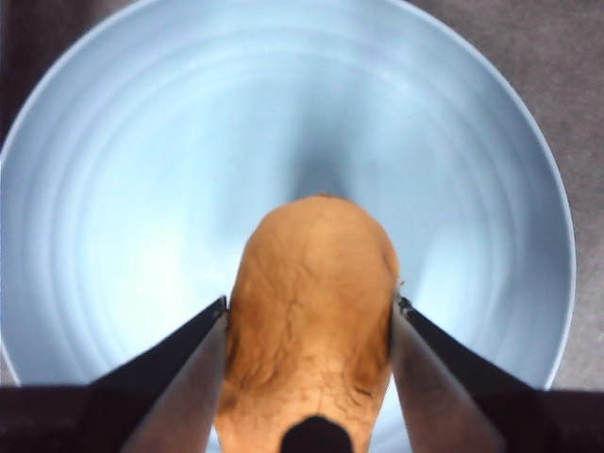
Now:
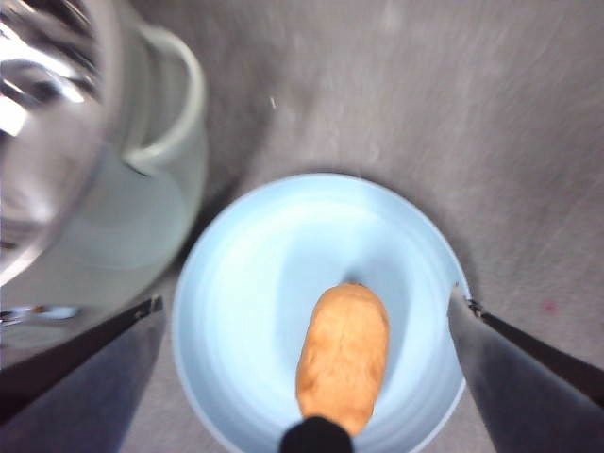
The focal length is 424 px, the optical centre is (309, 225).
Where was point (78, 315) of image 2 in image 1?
out of view
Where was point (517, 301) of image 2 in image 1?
out of view
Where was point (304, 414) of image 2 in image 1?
out of view
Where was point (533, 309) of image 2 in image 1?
out of view
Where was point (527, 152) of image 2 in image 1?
out of view
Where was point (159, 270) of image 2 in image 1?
out of view
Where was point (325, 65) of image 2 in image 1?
out of view
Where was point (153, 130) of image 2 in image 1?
out of view
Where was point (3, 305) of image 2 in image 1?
out of view
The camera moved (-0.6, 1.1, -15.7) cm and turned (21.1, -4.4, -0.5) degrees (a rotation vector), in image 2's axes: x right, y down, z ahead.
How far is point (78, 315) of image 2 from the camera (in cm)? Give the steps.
In image 1: out of view, so can't triangulate
Estimated depth ≈ 26.1 cm
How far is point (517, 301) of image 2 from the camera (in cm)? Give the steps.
In image 1: out of view, so can't triangulate
Estimated depth ≈ 29.5 cm
